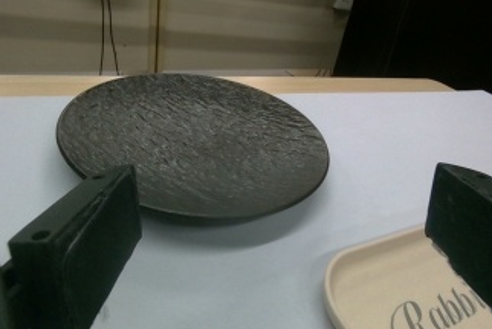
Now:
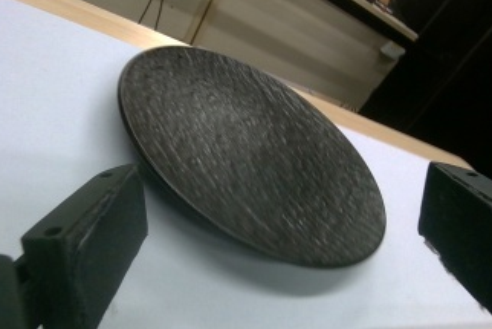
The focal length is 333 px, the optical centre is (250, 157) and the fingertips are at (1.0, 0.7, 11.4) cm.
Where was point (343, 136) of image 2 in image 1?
[282, 103]
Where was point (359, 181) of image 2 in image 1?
[301, 134]
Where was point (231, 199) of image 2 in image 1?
[177, 188]
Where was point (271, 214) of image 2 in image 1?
[216, 188]
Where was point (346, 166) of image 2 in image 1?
[287, 126]
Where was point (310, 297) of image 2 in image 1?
[269, 242]
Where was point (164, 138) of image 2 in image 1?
[108, 160]
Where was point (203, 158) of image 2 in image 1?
[149, 164]
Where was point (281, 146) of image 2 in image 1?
[223, 131]
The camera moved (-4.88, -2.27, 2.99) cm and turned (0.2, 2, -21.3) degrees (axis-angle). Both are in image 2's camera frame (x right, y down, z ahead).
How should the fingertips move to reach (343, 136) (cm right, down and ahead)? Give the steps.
Match in image 1: (282, 103)
Lens distortion: small
With the camera's turn undone = (282, 103) rotated by (-0.2, -2, 21.3) degrees = (288, 117)
Disparity in x = 288 - 343 = -55 px
Pixels from centre = 288 - 250 = 38 px
Depth = (focal length * move right - pixels from centre * move ahead) / disparity = (333 * (-4.88) - 38 * 2.99) / (-55) = (-1625.04 - 113.62) / (-55) = -1738.66 / (-55) = 31.6 cm
Right of the camera = (x - centre x) * depth / focal length = (343 - 250) * 31.6 / 333 = 8.8 cm
Down from the camera = (y - centre y) * depth / focal length = (136 - 157) * 31.6 / 333 = -2.0 cm
From the fingertips = (right, down, depth) - fingertips = (8.8, -2.0, 31.6) - (1.0, 0.7, 11.4) = (7.8, -2.7, 20.2) cm
If I closed now, would that point be between the fingertips? no
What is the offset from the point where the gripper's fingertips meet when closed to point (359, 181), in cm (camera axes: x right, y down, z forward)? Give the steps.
Match in image 1: (301, 134)
Lens distortion: small
With the camera's turn undone = (301, 134) rotated by (-0.2, -2, 21.3) degrees = (294, 153)
Disparity in x = 294 - 359 = -65 px
Pixels from centre = 294 - 250 = 44 px
Depth = (focal length * move right - pixels from centre * move ahead) / disparity = (333 * (-4.88) - 44 * 2.99) / (-65) = (-1625.04 - 131.56) / (-65) = -1756.6 / (-65) = 27.0 cm
Right of the camera = (x - centre x) * depth / focal length = (359 - 250) * 27.0 / 333 = 8.8 cm
Down from the camera = (y - centre y) * depth / focal length = (181 - 157) * 27.0 / 333 = 1.9 cm
From the fingertips = (right, down, depth) - fingertips = (8.8, 1.9, 27.0) - (1.0, 0.7, 11.4) = (7.8, 1.2, 15.6) cm
If I closed now, would that point be between the fingertips? no
